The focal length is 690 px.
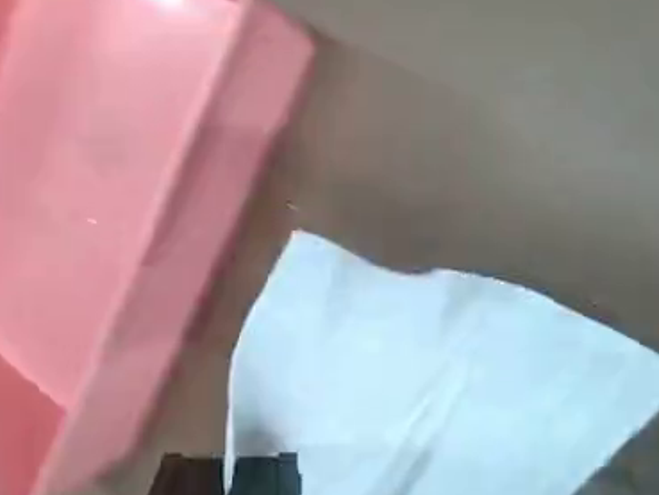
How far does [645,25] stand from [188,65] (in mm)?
247

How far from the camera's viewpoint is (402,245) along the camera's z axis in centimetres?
38.1

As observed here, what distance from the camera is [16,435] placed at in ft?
1.41

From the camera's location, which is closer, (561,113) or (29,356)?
(561,113)

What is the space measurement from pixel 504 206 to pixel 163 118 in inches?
8.38

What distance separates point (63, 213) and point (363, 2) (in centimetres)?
24.3

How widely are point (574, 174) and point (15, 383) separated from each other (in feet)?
1.28

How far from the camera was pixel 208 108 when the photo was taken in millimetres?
309

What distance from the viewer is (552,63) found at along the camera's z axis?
0.35m

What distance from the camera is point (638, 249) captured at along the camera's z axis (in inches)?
13.39

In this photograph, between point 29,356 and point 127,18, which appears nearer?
point 127,18

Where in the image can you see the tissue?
[438,392]

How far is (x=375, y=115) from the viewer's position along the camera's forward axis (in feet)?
1.26

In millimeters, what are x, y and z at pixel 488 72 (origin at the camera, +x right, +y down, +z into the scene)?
(80, -88, 361)

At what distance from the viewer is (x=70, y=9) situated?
1.477 feet

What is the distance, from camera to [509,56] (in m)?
0.36

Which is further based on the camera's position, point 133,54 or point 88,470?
point 133,54

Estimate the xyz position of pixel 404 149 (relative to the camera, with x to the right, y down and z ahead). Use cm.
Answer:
(4.0, -5.2, 37.8)
